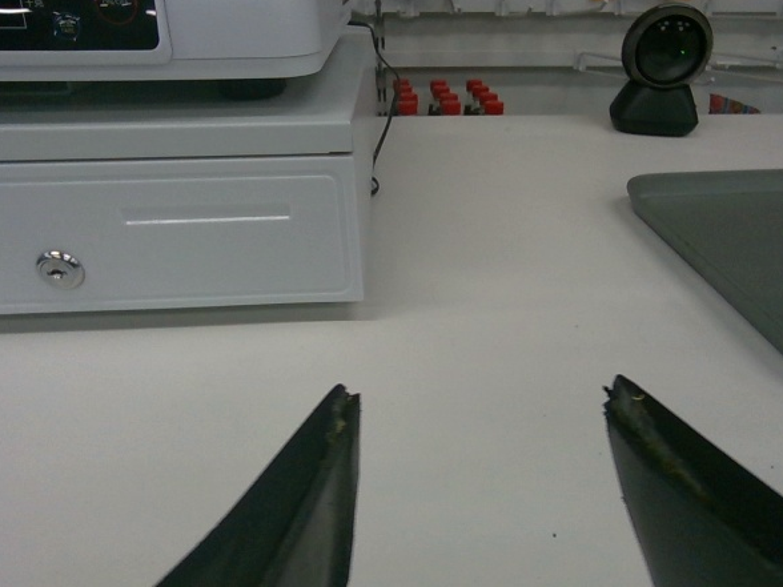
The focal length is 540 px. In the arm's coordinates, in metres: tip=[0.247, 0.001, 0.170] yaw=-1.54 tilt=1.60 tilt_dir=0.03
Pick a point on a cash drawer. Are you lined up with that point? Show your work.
Cash drawer: at (180, 221)
Where the gripper would land if lowered vertically: below the picture
Gap right in the picture ≈ -0.126 m
Gap up in the picture ≈ 0.163 m
Picture right, in the arm's axes = (cos(yaw), sin(yaw)) = (cos(-1.54), sin(-1.54)) = (0.031, -1.000)
Picture up, in the arm's axes = (-sin(yaw), cos(yaw)) = (1.000, 0.031)
Move = gap right · picture right + gap up · picture up = -0.126 · (0.031, -1.000) + 0.163 · (1.000, 0.031) = (0.159, 0.131) m
Goal = tip + move = (0.247, 0.001) + (0.159, 0.131) = (0.406, 0.132) m
Distance to move = √(0.159² + 0.131²) = 0.206 m
Lined up (within 0.02 m)? 0.206 ≥ 0.02, so no
